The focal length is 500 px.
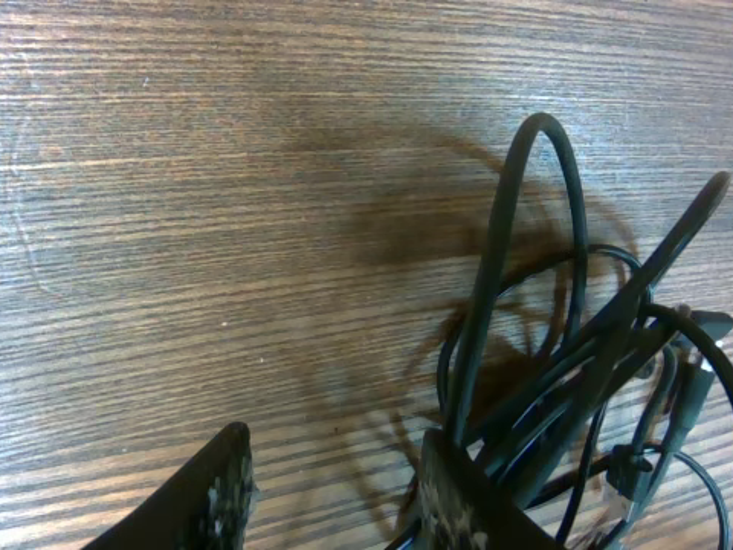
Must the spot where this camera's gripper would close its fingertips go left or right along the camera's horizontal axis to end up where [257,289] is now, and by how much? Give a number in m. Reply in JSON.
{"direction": "left", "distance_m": 0.024}

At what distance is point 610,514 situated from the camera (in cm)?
21.3

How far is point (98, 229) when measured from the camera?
11.5 centimetres

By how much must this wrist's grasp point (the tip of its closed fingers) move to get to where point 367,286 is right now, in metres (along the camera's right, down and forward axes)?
(0.006, -0.031, 0.051)

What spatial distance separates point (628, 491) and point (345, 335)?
0.476 feet

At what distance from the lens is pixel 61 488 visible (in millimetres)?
123

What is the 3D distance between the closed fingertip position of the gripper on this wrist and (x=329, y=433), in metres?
0.06

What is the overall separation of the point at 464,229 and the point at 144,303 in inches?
3.74

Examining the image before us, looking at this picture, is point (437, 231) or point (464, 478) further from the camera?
point (437, 231)

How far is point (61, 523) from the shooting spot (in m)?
0.12

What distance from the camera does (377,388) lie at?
0.508 feet

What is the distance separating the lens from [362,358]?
0.15 m

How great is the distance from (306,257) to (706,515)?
24.1cm

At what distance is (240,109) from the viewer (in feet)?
0.40

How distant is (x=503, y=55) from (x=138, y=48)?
0.10 meters

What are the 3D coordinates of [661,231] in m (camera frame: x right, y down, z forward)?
(0.111, -0.016, 0.191)

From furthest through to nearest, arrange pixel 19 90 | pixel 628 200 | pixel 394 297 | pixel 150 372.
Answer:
pixel 628 200 > pixel 394 297 > pixel 150 372 > pixel 19 90

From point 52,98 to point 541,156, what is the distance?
13.7cm

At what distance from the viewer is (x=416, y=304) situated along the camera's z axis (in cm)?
15.4

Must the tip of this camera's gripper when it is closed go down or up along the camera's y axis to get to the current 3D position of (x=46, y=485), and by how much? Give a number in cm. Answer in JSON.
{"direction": "down", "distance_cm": 2.0}

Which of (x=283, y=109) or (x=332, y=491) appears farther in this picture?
(x=332, y=491)

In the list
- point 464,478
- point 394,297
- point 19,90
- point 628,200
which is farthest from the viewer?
point 628,200

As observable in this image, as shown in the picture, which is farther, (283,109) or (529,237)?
(529,237)

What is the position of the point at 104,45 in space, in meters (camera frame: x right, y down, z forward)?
(-0.059, -0.052, 0.108)

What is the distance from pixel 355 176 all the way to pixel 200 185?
42 millimetres

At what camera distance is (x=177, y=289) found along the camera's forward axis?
0.12m

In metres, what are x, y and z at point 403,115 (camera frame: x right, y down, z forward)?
(0.010, -0.045, 0.140)
